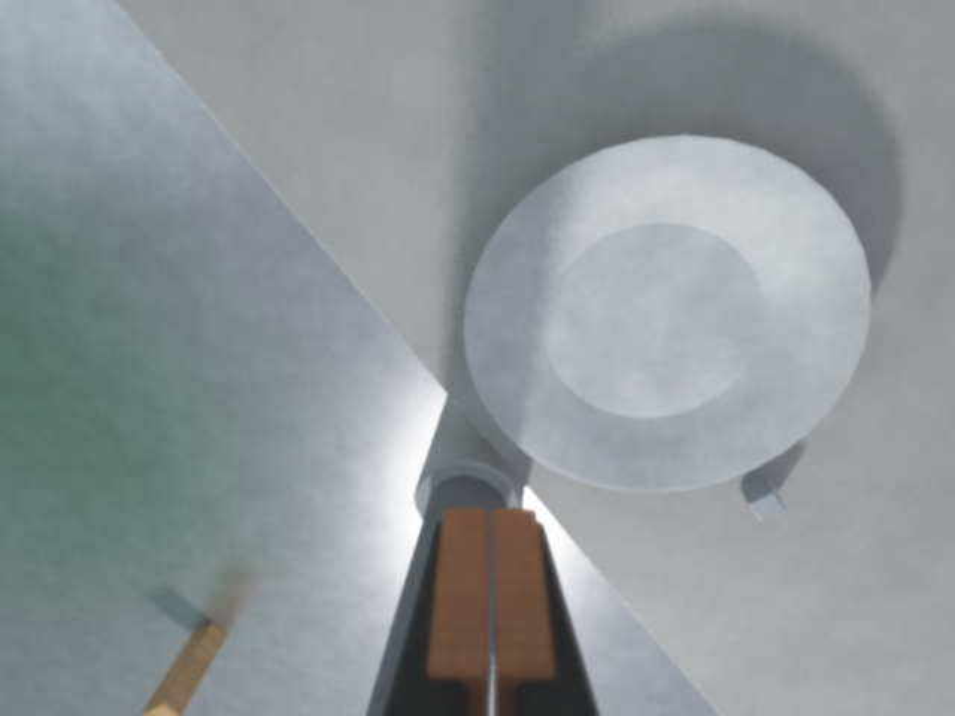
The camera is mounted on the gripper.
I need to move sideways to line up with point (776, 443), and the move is 199 mm right.
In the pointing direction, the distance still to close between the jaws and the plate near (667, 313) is 282 mm.
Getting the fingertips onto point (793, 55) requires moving 163 mm right, 66 mm up and 282 mm forward.
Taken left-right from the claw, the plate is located 120 mm right.
